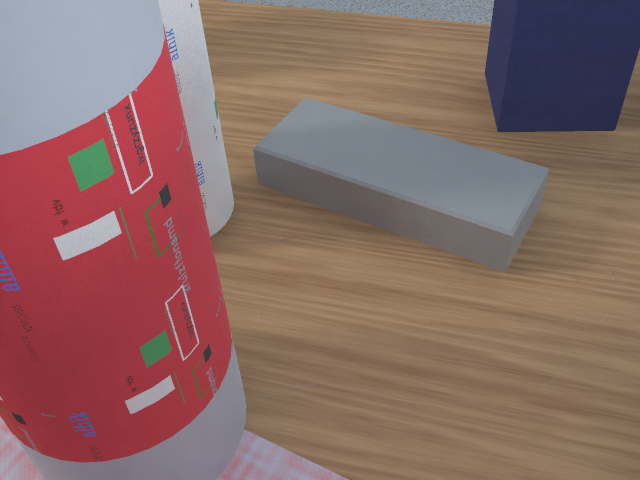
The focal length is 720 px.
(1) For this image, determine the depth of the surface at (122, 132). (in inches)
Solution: 5.7 in.
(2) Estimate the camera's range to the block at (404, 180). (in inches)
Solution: 12.4 in.
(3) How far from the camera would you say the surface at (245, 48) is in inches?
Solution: 17.7 in.
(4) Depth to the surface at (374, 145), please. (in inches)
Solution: 13.1 in.
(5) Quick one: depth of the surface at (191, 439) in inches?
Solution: 8.7 in.
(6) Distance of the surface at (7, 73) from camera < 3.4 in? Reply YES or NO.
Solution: NO.
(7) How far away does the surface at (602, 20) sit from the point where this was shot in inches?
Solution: 12.9 in.
